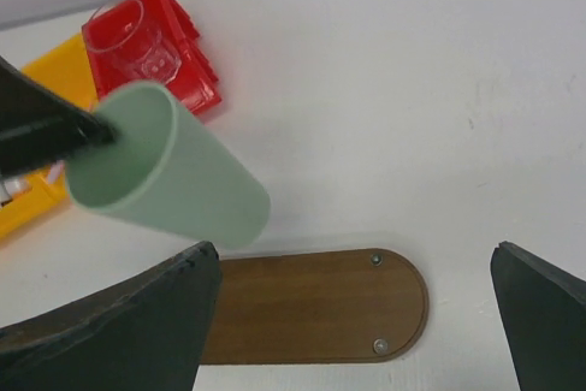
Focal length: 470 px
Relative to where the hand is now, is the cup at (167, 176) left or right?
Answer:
left
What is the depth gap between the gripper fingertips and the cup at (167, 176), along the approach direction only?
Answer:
about 10.2 cm
